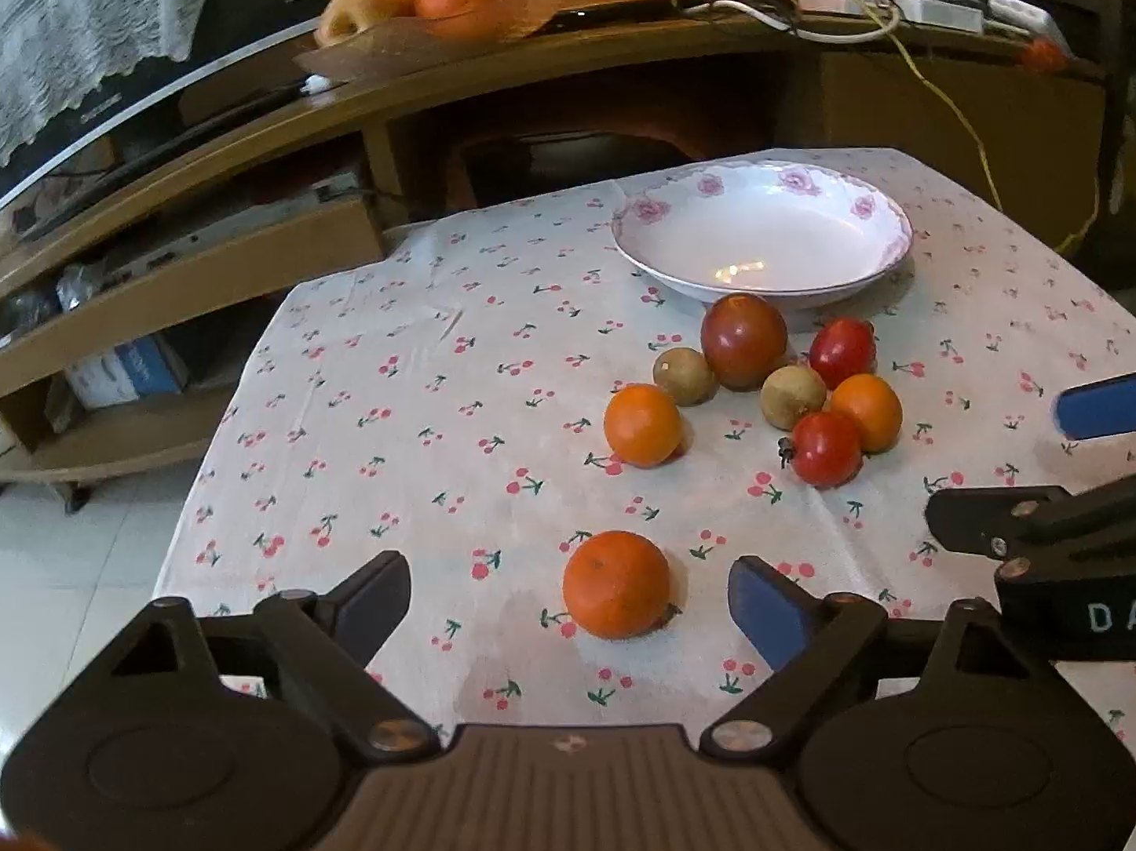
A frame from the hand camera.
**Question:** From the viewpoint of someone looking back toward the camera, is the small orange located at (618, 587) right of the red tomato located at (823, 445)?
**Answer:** yes

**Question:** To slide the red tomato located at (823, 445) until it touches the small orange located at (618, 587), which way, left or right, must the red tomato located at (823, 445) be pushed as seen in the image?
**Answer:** left

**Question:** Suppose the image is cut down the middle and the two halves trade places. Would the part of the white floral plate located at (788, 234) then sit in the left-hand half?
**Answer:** yes

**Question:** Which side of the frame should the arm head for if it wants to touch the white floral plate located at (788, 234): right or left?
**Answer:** right

